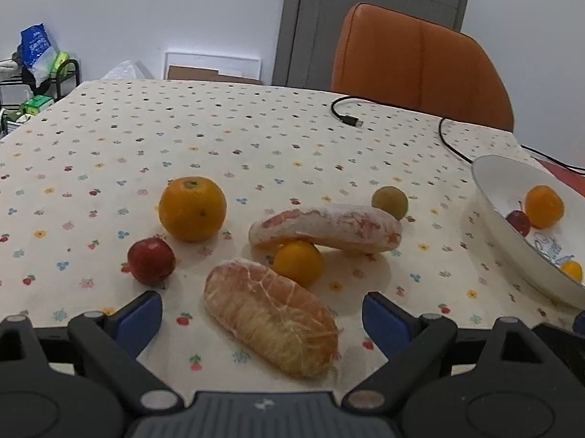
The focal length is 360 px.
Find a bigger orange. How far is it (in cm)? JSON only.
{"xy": [191, 205], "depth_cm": 18.7}
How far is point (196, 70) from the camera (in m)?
1.53
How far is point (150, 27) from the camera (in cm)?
145.8
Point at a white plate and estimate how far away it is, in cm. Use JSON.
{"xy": [511, 181], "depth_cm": 28.9}
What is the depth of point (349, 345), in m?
0.16
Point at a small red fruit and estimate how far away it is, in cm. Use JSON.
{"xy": [149, 256], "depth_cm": 16.3}
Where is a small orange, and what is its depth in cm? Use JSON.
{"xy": [543, 205], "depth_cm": 24.6}
